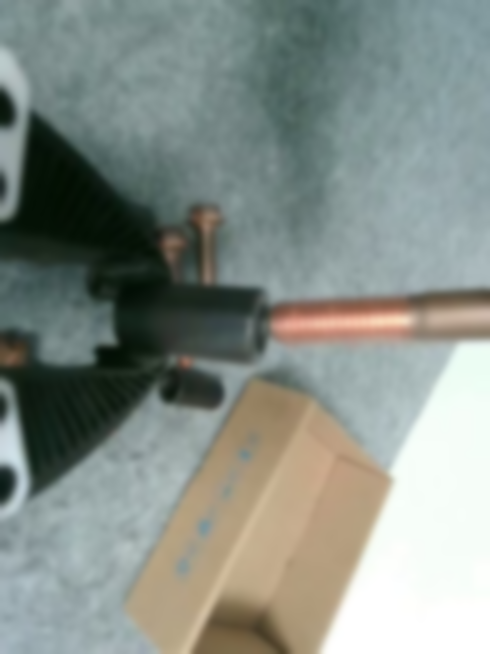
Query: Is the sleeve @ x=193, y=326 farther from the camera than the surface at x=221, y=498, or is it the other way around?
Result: the surface at x=221, y=498
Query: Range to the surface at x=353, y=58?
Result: ~30.6 cm
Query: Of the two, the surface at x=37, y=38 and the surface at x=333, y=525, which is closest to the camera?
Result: the surface at x=37, y=38
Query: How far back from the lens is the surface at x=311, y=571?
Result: ~34.4 cm
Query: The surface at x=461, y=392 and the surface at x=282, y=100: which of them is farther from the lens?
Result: the surface at x=461, y=392
